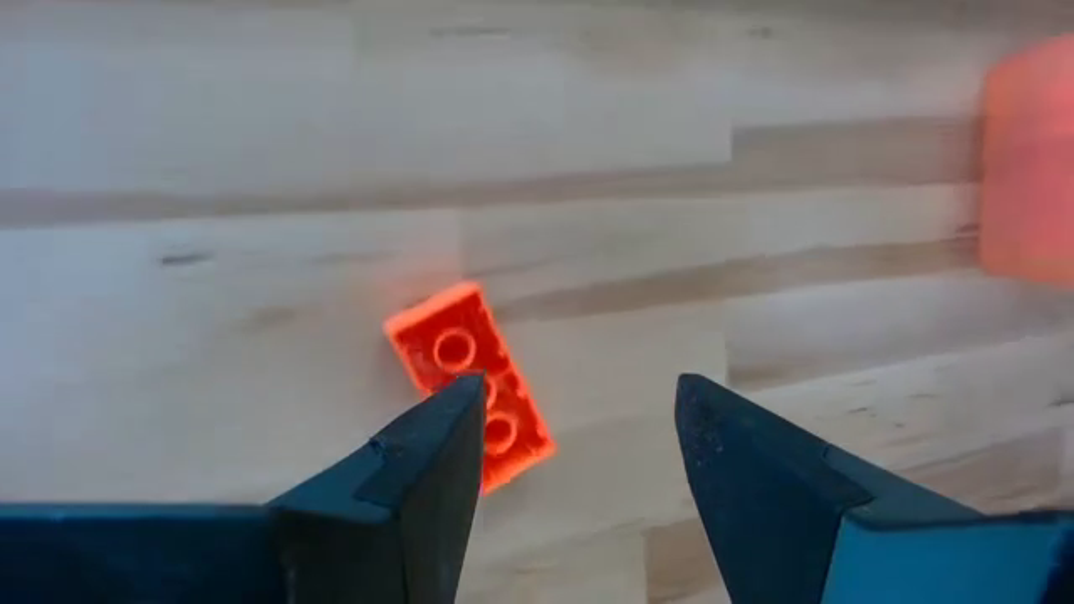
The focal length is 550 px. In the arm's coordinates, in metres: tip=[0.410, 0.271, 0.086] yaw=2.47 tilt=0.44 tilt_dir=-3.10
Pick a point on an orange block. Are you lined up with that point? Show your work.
Orange block: at (1027, 177)
Going straight down, the gripper lands at: (496, 351)
Error right in the image ≈ 0.268 m
Error up in the image ≈ 0.073 m
Image right, in the arm's axes = (cos(yaw), sin(yaw)) = (cos(2.47), sin(2.47)) = (-0.783, 0.622)
Image up, in the arm's axes = (-sin(yaw), cos(yaw)) = (-0.622, -0.783)
Move = error right × image right + error up × image up = 0.268 × (-0.783, 0.622) + 0.073 × (-0.622, -0.783) = (-0.255, 0.110) m
Target = tip + move = (0.410, 0.271) + (-0.255, 0.110) = (0.155, 0.381) m
Length of the move = √((-0.255)² + 0.110²) = 0.278 m
Lined up (within 0.02 m)? 0.278 ≥ 0.02, so no
